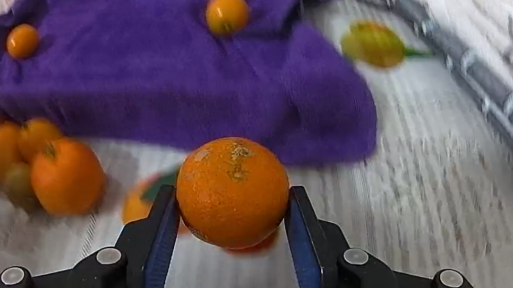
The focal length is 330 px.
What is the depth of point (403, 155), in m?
0.162
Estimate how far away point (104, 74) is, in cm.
24.0
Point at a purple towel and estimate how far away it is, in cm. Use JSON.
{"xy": [126, 62], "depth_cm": 24.5}
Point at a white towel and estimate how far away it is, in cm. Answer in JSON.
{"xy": [501, 5], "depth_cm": 15.4}
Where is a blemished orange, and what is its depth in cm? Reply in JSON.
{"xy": [232, 184], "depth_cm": 10.2}
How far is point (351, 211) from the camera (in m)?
0.147
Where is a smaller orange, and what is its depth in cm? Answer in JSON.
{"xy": [23, 41], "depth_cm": 26.7}
